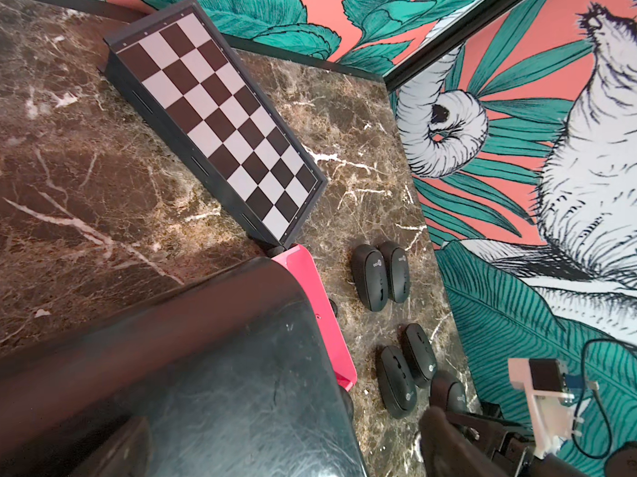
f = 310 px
Which one's nearer, the chessboard or the black mouse seen at <392, 369>? Answer in a sentence.
It's the chessboard.

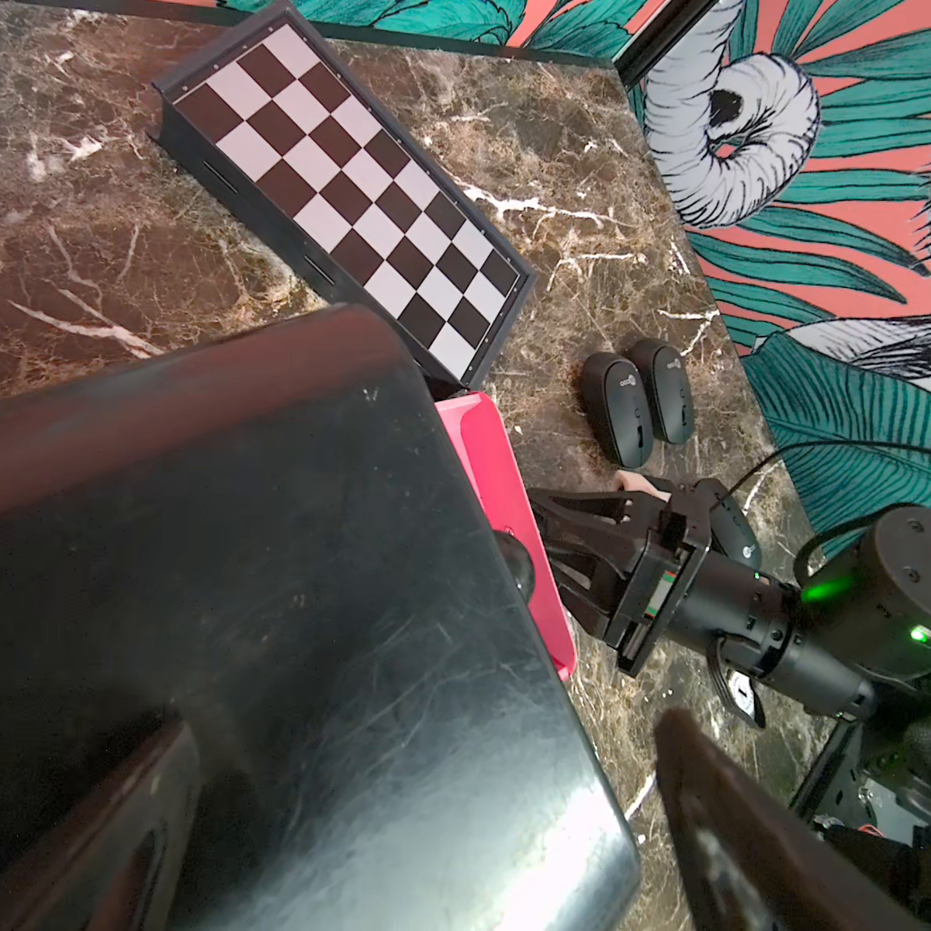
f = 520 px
Which one's nearer, the chessboard or the black mouse seen at <614, 399>? Answer in a sentence.
It's the chessboard.

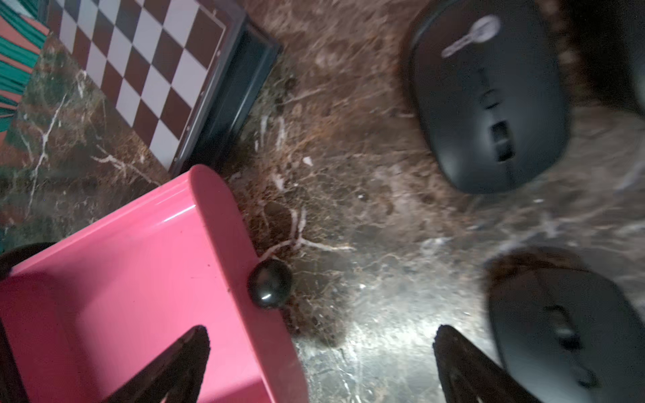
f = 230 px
Which one's nearer, the small black round knob or the pale round logo seen at <487, 26>? Answer in a sentence.
It's the pale round logo.

